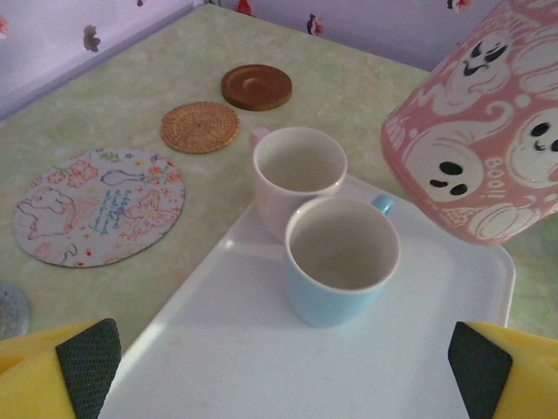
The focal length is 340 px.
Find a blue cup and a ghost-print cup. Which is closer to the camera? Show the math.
Blue cup: at (342, 240), depth ≈ 30.0 cm
Ghost-print cup: at (469, 144), depth ≈ 13.5 cm
Comparison: 13.5 < 30.0
Answer: ghost-print cup
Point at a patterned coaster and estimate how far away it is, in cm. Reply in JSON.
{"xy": [105, 204], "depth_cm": 38.5}
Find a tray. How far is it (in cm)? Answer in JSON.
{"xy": [227, 351], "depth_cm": 29.4}
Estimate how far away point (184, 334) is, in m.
0.301
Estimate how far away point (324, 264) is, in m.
0.334
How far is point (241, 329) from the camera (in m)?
0.306
